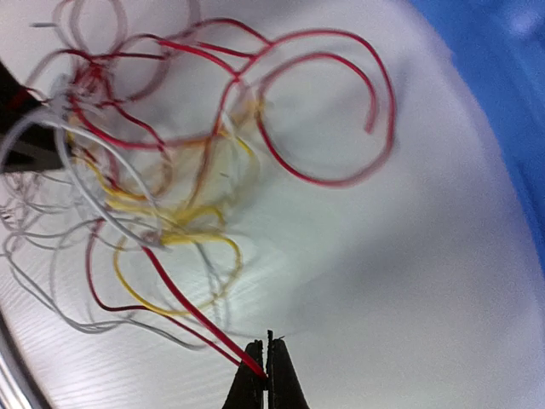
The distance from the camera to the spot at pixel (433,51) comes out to 10.8 cm.
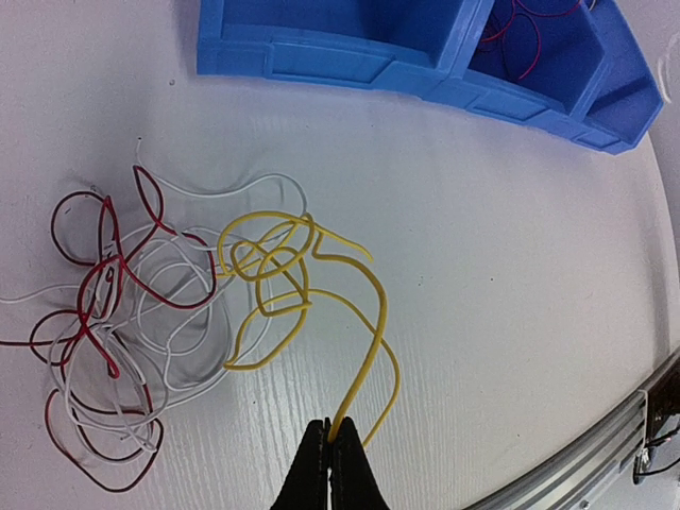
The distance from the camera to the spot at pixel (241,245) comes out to 20.2 cm.
